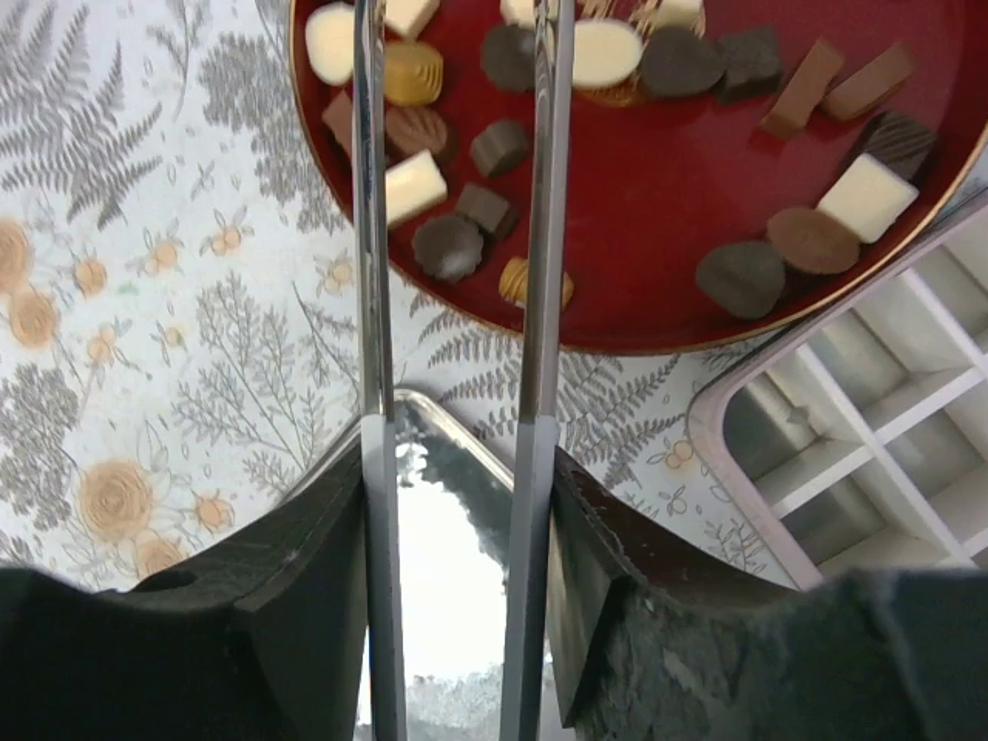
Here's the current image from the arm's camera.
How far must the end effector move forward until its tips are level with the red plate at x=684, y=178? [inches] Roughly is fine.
7
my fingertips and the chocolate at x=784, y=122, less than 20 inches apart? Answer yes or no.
yes
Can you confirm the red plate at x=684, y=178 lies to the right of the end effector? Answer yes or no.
yes
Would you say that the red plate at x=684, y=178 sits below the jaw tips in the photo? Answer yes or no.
no
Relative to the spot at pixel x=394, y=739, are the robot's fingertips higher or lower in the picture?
higher
